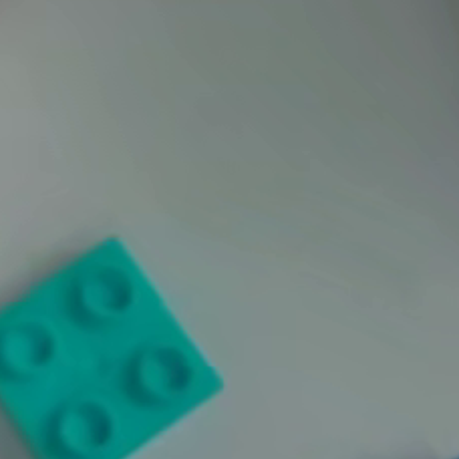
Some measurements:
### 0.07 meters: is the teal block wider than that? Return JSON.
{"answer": false}

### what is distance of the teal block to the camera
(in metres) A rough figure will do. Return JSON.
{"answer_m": 0.20}

